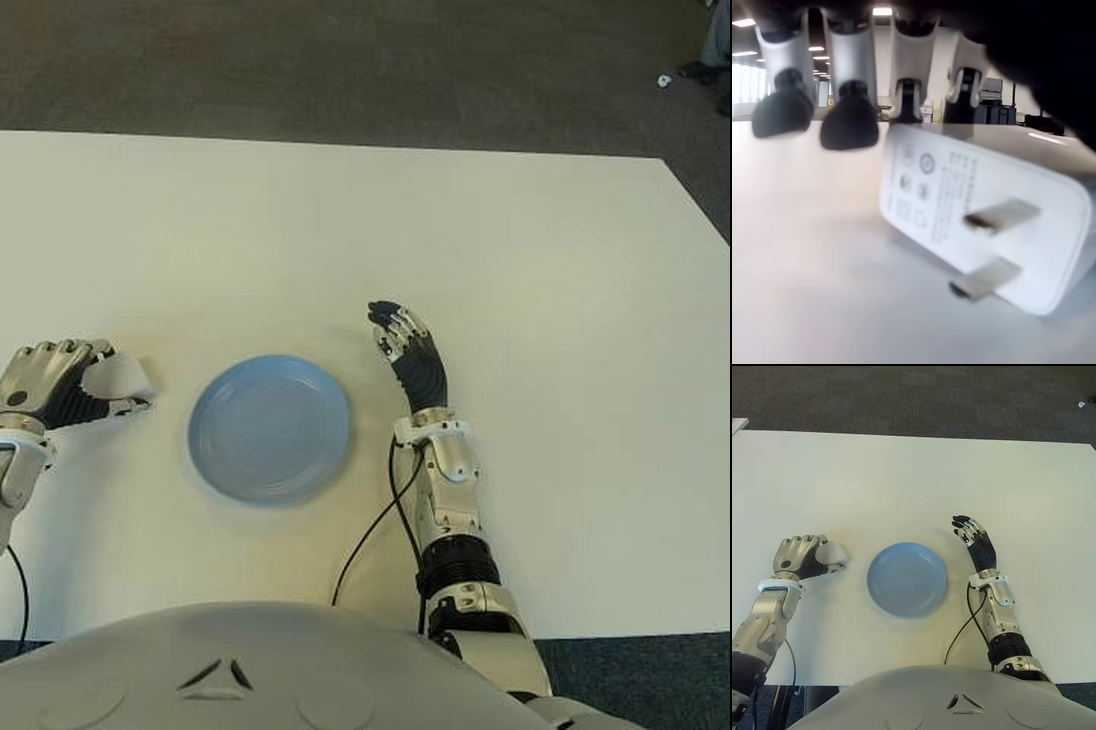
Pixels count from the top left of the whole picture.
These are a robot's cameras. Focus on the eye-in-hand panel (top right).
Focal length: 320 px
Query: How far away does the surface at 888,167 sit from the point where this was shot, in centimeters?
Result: 8.3 cm.
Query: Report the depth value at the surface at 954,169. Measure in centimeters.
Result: 6.7 cm.
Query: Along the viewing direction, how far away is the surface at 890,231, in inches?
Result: 3.5 in.
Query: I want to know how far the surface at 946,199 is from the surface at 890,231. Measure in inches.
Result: 1.0 in.
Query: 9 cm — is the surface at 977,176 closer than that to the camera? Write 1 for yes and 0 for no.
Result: 1
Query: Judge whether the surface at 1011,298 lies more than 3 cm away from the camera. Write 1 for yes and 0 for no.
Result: 1
